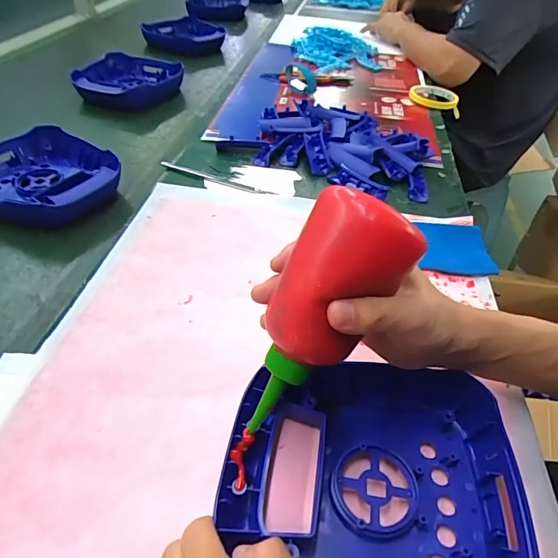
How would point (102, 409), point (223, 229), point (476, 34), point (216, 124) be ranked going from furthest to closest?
point (476, 34)
point (216, 124)
point (223, 229)
point (102, 409)

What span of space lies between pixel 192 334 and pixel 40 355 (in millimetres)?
125

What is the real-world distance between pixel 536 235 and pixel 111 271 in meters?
1.453

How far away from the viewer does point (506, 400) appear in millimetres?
336

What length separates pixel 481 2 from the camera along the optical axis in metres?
0.845

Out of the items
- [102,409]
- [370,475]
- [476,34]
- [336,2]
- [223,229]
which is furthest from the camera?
[336,2]

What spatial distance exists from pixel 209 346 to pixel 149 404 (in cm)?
6.8

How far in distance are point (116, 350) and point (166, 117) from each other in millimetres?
558

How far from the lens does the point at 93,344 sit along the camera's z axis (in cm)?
35.3

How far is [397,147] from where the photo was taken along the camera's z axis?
61.2 cm

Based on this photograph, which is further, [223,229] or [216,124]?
[216,124]

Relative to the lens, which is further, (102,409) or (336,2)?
(336,2)

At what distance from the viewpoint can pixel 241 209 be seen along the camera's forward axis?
516 mm

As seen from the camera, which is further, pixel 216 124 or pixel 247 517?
pixel 216 124

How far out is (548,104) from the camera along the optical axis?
3.473 ft

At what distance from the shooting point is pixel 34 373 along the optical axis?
333mm

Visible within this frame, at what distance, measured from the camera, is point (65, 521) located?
0.260m

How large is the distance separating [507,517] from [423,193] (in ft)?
1.340

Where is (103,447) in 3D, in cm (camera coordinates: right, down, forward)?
(-12.4, 12.0, 29.4)

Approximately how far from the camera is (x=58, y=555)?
24.8 centimetres

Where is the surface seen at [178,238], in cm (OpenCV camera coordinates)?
(-11.4, -4.6, 47.2)

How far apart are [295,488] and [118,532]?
11.5 cm

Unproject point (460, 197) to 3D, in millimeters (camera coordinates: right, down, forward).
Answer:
(251, -112, 574)
